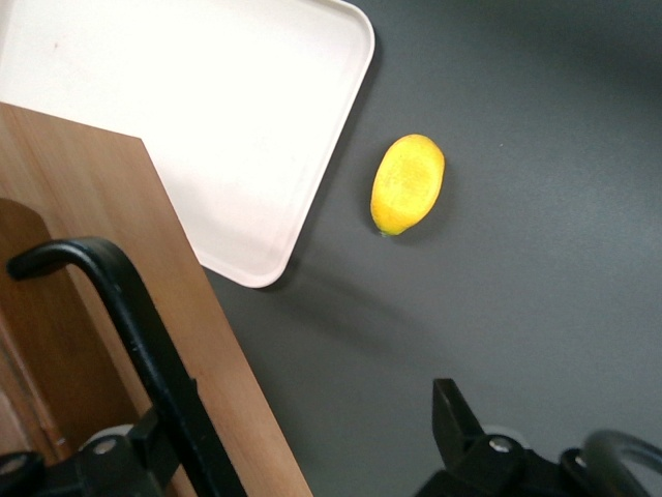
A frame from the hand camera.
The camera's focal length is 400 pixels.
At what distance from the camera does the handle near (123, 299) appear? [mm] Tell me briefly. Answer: 112 millimetres from the camera.
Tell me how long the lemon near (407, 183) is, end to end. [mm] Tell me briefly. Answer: 86 millimetres or so.
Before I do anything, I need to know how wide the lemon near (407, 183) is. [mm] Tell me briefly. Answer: Looks like 53 millimetres.
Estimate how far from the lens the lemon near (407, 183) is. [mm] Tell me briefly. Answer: 321 millimetres from the camera.
